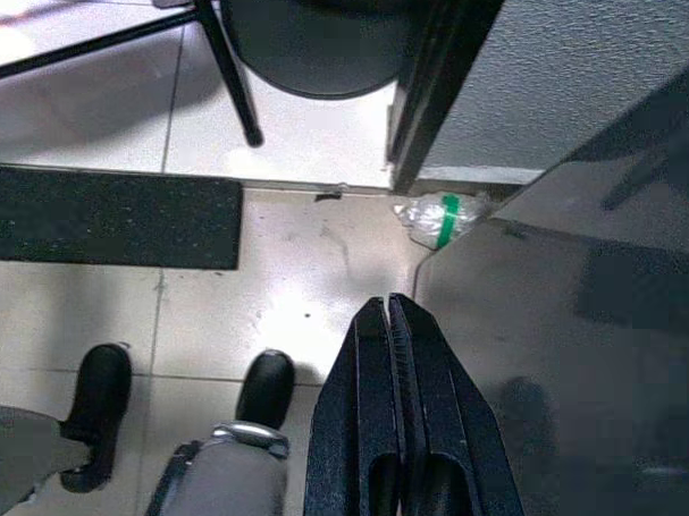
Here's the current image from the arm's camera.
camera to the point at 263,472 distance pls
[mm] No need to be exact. 270 millimeters.
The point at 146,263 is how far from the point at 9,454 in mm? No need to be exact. 306 millimeters.
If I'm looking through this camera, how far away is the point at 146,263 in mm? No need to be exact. 641 millimeters.
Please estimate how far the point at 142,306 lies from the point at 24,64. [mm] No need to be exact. 331 millimeters.
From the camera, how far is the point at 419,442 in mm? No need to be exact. 69 millimeters.
